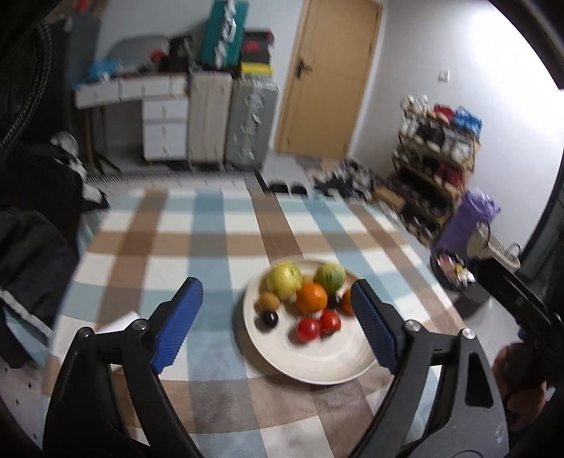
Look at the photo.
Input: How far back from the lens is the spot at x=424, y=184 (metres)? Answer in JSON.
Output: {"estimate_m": 1.43}
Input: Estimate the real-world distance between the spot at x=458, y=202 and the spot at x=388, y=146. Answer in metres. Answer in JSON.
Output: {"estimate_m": 1.03}
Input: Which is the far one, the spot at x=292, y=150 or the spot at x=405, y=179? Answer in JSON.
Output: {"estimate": "spot at x=292, y=150"}
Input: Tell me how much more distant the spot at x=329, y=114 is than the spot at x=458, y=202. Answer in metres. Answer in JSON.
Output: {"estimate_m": 1.03}
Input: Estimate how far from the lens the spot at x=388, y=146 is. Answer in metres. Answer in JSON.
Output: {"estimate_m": 1.93}
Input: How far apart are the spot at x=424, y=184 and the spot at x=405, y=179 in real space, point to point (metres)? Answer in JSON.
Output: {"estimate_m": 0.18}
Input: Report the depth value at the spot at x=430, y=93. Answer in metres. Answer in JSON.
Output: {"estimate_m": 1.31}
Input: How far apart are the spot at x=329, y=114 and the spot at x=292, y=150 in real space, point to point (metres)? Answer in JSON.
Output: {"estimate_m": 0.61}
